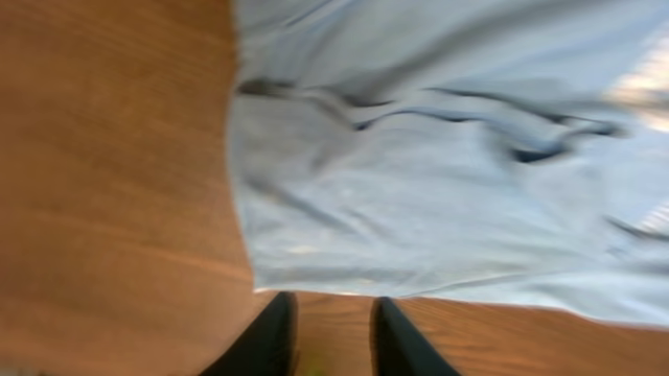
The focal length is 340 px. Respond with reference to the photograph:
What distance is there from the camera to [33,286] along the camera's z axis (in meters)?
0.27

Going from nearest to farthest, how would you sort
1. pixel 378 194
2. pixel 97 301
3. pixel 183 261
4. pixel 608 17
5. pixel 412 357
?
pixel 412 357 → pixel 608 17 → pixel 378 194 → pixel 183 261 → pixel 97 301

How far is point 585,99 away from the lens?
0.16 meters

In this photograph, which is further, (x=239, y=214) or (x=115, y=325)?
(x=115, y=325)

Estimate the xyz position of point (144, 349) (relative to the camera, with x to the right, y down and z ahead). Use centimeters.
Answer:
(-17.9, 15.0, 31.4)

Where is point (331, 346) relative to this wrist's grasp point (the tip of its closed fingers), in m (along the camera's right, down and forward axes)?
(-0.003, 0.100, 0.194)

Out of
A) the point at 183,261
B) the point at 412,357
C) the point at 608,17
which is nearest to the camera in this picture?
the point at 412,357

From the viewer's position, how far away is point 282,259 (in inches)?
9.02

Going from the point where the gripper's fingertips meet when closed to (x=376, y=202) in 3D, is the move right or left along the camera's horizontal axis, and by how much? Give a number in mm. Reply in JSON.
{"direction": "right", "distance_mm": 24}

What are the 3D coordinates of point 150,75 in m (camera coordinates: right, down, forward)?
(-0.090, -0.055, 0.163)

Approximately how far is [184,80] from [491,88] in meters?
0.15

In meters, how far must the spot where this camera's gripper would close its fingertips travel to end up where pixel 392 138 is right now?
0.10

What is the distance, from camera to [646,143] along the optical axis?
166 millimetres

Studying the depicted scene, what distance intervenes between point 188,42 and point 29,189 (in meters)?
0.15

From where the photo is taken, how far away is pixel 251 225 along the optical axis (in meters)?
0.21

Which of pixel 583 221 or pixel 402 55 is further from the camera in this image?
pixel 583 221

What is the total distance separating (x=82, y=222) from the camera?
8.81 inches

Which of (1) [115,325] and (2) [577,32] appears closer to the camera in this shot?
(2) [577,32]

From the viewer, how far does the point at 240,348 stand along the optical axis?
0.06m

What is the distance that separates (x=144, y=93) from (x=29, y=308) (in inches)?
9.93

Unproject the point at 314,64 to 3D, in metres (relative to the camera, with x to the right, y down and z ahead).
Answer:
(-0.010, -0.057, 0.155)

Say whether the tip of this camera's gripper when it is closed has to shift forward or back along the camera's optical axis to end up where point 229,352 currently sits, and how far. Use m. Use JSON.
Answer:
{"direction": "back", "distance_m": 0.034}

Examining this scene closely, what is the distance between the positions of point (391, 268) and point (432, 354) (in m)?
0.17

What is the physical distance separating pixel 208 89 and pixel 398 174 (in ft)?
0.35

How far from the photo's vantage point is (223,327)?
0.28 m

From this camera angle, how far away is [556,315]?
24.6 centimetres
